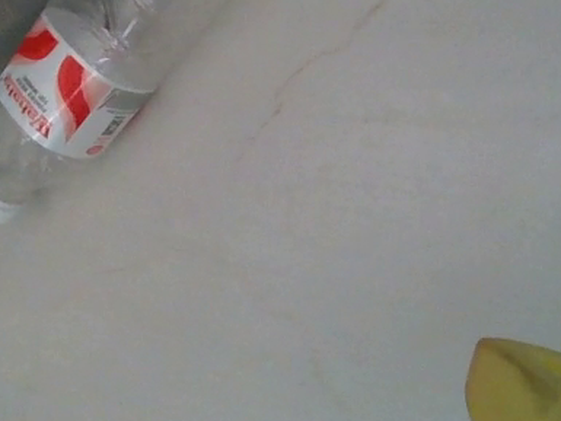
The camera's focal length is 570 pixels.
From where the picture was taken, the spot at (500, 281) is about 22.8 centimetres away.
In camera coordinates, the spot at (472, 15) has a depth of 23.3 centimetres.
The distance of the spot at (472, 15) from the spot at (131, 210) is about 19.0 centimetres.
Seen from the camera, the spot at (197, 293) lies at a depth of 28.6 centimetres.
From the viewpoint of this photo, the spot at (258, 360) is 27.1 centimetres away.
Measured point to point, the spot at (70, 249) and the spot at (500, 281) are 22.5 centimetres apart.
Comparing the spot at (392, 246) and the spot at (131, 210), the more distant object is the spot at (131, 210).
